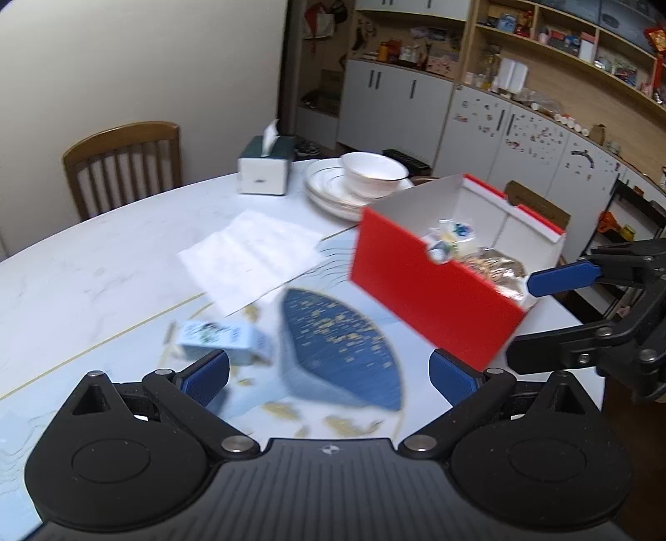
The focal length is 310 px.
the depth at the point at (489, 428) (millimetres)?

61

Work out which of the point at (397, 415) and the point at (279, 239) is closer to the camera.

point at (397, 415)

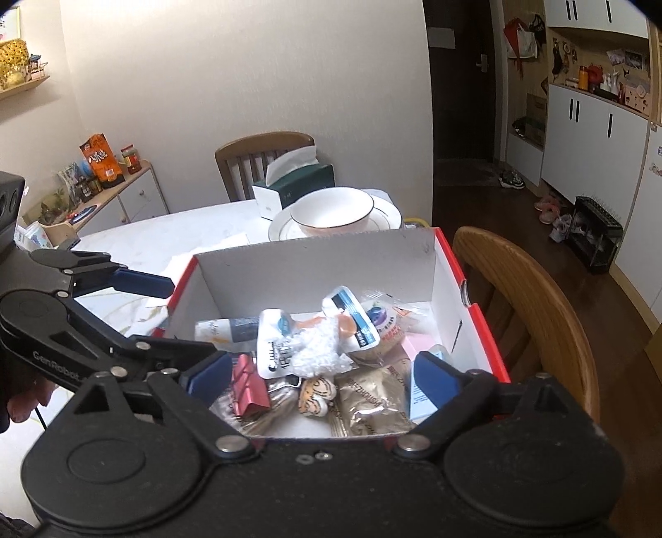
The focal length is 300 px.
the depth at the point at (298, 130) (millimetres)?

1168

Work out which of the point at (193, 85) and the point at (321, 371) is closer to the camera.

point at (321, 371)

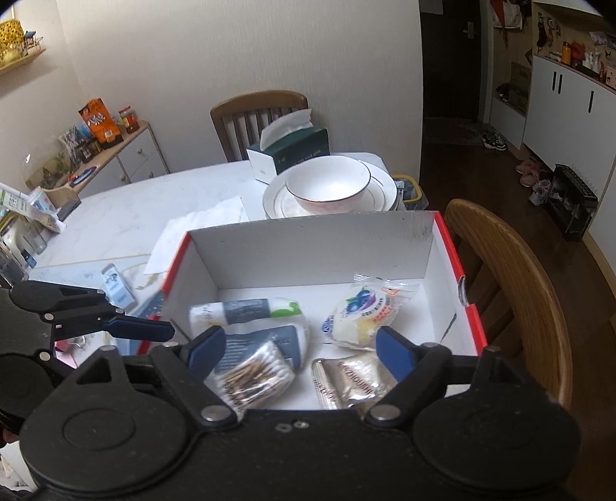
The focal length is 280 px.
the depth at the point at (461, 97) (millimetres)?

2189

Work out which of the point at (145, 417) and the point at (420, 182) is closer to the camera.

point at (145, 417)

